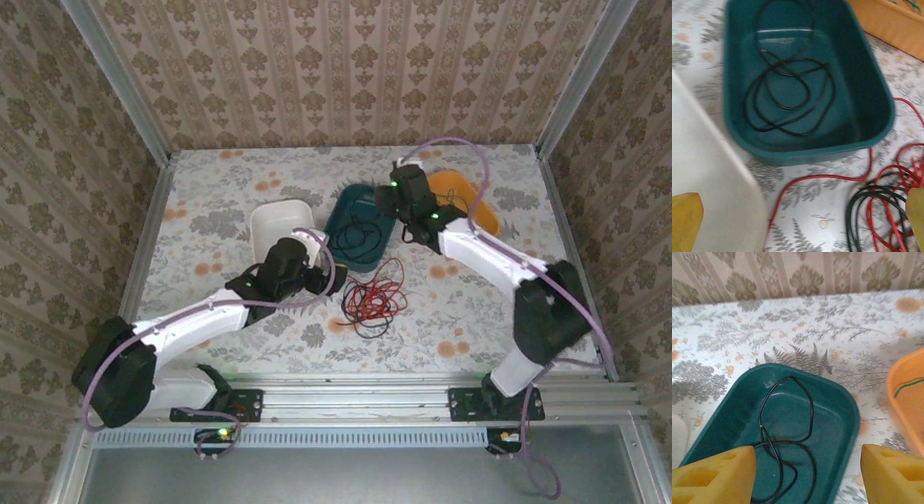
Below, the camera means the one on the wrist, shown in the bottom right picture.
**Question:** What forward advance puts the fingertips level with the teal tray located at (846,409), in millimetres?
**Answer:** 140 millimetres

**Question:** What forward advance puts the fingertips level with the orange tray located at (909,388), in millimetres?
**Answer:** 178 millimetres

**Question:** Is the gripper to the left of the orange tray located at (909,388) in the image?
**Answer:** yes

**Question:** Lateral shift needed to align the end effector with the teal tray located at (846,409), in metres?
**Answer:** 0.049 metres right

